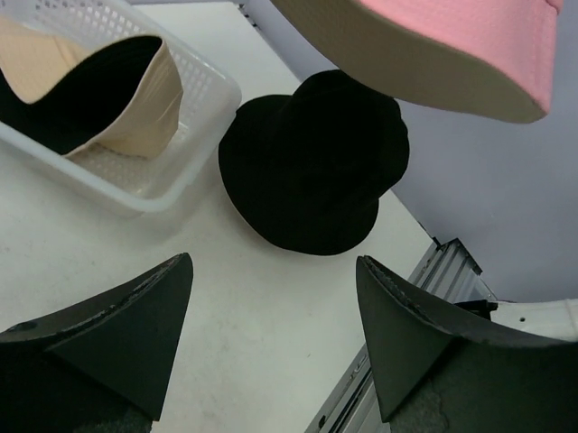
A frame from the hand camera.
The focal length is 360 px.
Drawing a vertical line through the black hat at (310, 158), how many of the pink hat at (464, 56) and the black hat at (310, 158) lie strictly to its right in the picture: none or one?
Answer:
One.
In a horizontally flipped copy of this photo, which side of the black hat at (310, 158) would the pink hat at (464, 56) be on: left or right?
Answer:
Left.
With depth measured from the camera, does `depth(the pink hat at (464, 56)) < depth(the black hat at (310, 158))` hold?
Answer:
Yes.
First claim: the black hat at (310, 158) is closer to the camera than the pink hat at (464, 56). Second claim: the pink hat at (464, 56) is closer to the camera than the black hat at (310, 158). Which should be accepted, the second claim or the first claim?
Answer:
The second claim.
